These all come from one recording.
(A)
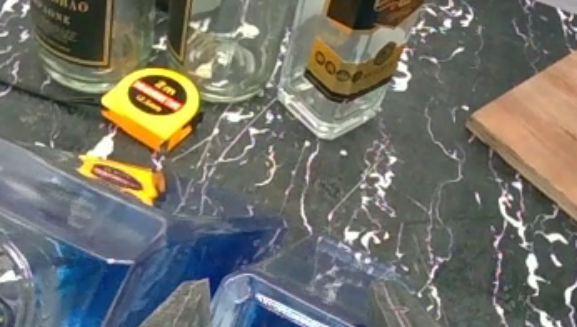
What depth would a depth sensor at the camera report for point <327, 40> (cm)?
about 47.6 cm
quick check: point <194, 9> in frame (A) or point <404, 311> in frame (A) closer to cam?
point <404, 311> in frame (A)
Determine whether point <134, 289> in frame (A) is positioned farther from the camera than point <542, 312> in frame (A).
no
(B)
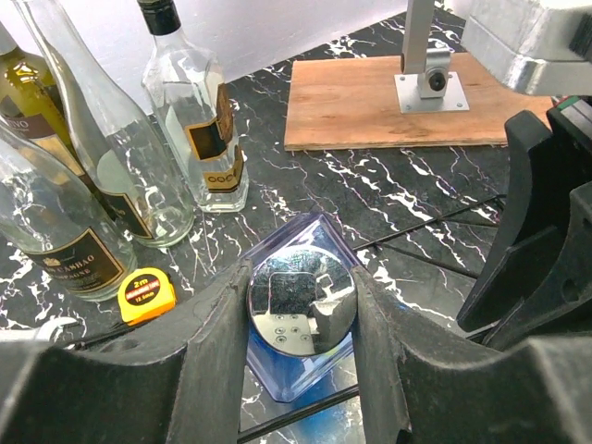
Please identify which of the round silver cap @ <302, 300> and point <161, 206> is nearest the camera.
the round silver cap @ <302, 300>
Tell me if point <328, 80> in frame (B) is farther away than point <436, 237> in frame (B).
yes
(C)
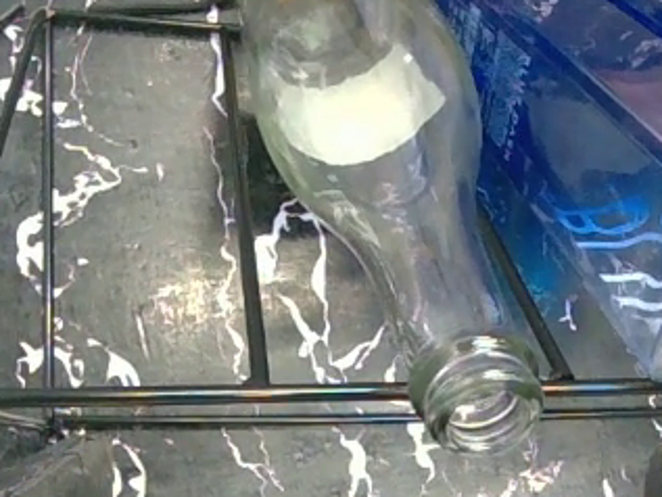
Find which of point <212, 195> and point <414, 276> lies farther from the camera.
point <212, 195>
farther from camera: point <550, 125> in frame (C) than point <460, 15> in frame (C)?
no
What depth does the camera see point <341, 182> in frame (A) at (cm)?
about 50.7 cm
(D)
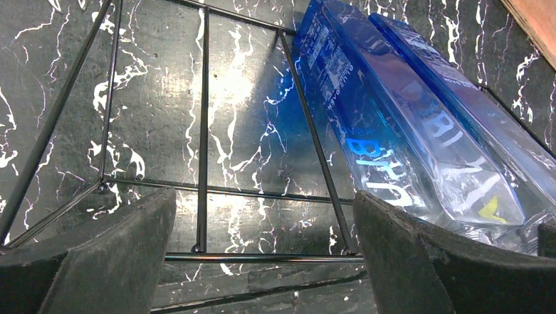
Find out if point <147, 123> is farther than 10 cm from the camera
yes
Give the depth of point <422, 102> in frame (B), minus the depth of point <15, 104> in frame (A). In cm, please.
10.3 cm
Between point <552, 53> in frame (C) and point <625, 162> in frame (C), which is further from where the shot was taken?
point <552, 53> in frame (C)
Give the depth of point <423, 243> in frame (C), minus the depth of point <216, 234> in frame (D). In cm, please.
-9.2 cm
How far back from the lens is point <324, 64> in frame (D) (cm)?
about 28.1 cm
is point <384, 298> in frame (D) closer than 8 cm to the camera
no
